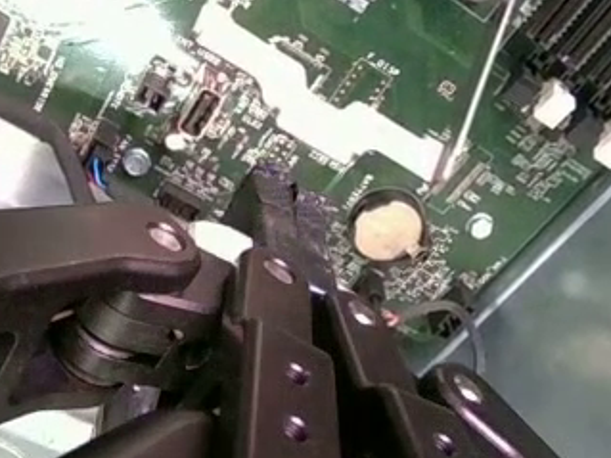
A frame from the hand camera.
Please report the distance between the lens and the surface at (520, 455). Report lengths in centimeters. 11.0cm.
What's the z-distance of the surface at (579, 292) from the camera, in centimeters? 21.0cm.
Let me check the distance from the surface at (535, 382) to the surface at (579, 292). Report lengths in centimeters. 2.7cm.
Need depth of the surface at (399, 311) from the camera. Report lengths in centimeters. 24.3cm.
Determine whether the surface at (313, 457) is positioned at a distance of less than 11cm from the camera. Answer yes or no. Yes.
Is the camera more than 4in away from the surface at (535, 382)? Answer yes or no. Yes.
